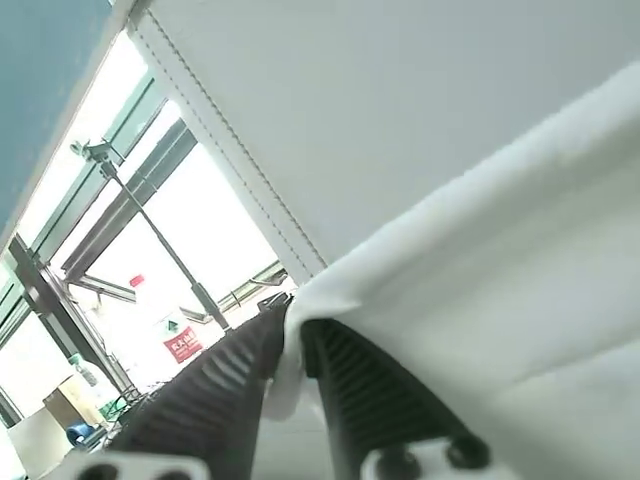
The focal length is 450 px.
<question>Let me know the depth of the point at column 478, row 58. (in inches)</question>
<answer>17.8</answer>
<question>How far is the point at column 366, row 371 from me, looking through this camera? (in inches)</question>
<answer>4.1</answer>
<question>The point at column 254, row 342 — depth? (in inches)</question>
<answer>4.4</answer>
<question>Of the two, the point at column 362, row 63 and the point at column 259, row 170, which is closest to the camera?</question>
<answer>point at column 362, row 63</answer>
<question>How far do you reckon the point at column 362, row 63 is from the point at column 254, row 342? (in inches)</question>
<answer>17.7</answer>
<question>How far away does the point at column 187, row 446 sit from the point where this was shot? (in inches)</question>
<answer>3.2</answer>
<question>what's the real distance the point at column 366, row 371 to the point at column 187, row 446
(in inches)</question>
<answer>1.6</answer>
